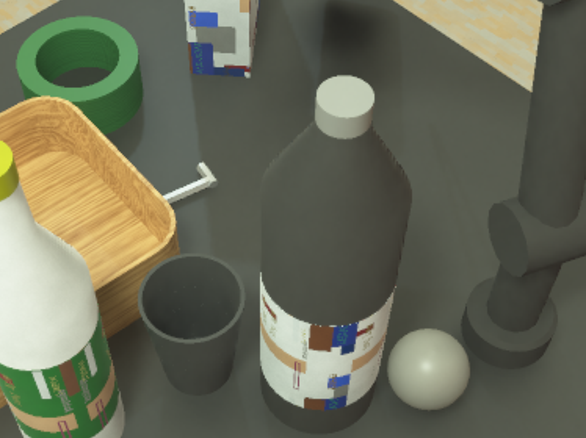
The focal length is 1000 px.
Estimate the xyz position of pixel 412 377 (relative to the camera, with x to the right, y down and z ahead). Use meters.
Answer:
(0.086, 0.114, 0.718)

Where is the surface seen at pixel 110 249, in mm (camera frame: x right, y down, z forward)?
(-153, 26, 837)

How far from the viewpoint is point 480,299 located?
77.8 cm

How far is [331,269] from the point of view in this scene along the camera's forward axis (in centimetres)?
57.1

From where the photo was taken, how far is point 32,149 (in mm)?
886

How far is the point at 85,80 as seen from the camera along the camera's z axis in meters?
0.96

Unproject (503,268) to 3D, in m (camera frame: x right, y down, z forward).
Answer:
(0.150, 0.036, 0.721)

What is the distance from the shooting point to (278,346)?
0.67 metres

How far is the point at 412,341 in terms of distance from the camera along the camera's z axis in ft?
2.39

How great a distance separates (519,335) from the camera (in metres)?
0.76

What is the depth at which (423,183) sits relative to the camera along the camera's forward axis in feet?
2.93

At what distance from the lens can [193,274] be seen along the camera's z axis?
732 millimetres
